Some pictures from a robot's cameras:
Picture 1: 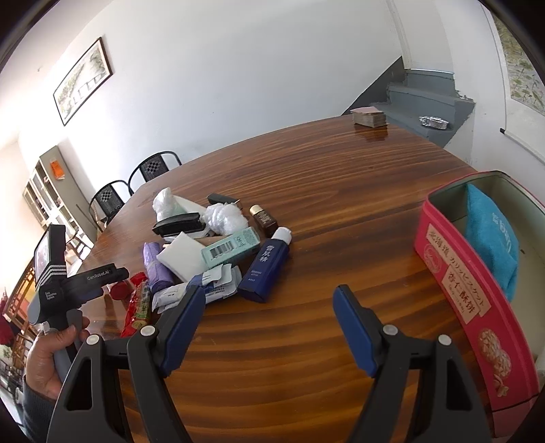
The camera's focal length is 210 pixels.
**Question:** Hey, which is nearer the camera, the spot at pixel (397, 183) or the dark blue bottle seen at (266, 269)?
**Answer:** the dark blue bottle seen at (266, 269)

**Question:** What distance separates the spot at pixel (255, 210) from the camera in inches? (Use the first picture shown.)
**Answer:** roughly 11.4 in

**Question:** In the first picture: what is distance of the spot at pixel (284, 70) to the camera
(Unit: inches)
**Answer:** roughly 54.0 in

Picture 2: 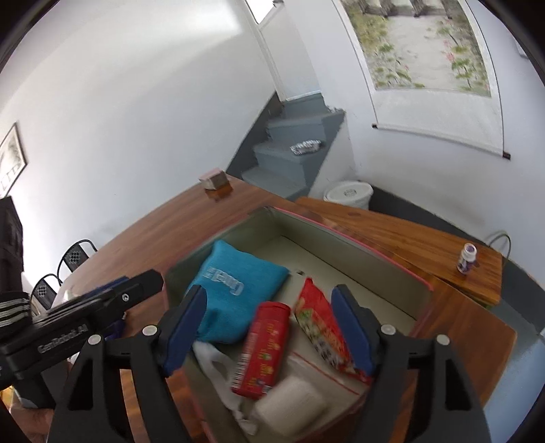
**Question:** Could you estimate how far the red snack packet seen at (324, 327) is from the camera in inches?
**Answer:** roughly 6.2 in

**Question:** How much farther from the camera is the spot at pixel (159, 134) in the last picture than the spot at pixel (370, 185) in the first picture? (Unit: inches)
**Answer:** 50.4 in

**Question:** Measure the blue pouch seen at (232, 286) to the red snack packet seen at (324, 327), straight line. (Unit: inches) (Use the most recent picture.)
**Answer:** roughly 4.1 in

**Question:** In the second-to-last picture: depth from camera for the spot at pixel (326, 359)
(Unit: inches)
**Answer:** roughly 5.4 in

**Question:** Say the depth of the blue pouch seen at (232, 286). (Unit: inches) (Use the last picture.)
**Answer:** roughly 8.4 in

